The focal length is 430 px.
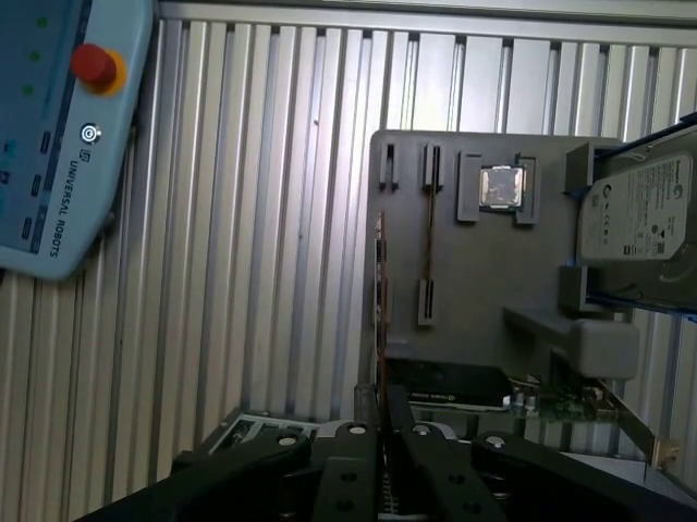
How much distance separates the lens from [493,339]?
13.94 inches

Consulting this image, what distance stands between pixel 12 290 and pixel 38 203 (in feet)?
0.32

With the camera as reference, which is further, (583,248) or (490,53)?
(490,53)

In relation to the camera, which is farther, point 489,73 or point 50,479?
point 50,479

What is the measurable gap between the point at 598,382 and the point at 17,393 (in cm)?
49.0

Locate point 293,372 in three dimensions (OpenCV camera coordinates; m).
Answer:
(-0.048, 0.092, 0.371)

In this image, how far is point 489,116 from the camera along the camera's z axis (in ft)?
1.17

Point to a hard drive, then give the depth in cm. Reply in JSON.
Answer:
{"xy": [637, 218], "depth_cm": 27.0}

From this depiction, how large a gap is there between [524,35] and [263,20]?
22.2 cm

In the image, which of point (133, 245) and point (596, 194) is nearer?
point (596, 194)

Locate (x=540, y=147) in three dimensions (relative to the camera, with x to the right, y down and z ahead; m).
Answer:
(0.156, -0.097, 0.349)

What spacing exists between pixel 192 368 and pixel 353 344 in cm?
14.4

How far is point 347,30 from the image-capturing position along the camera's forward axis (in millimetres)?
366

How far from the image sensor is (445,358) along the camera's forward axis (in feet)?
1.17

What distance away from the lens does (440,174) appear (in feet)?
1.11

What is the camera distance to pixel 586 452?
1.179 ft

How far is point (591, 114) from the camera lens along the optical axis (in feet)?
1.16

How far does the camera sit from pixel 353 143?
14.38 inches
